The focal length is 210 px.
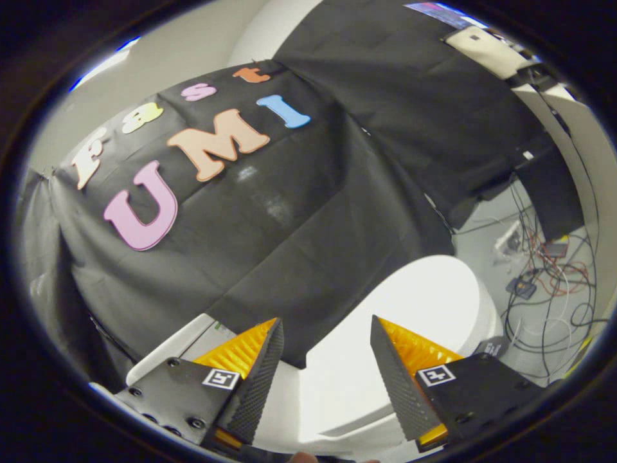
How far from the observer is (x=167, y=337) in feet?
1.566

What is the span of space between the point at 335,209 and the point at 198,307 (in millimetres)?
644

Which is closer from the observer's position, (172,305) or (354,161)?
(172,305)

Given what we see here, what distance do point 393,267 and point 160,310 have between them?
90.6cm

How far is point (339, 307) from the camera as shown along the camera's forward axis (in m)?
0.701

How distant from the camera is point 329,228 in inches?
30.93

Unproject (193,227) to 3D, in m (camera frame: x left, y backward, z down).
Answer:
(0.382, -0.622, -0.017)

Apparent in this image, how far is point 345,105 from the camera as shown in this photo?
3.351 feet

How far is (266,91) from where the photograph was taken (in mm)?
871

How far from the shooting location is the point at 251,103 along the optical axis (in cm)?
81.0

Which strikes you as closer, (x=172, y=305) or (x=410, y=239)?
(x=172, y=305)

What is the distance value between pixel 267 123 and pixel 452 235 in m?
1.221

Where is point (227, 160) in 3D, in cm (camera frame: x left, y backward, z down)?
(30.6, -70.7, -30.4)

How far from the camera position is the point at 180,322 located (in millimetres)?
519

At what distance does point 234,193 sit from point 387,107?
933mm

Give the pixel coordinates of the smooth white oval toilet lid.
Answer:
[427,296]

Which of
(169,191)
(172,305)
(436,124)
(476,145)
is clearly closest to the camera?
(172,305)

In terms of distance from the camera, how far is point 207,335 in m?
0.347
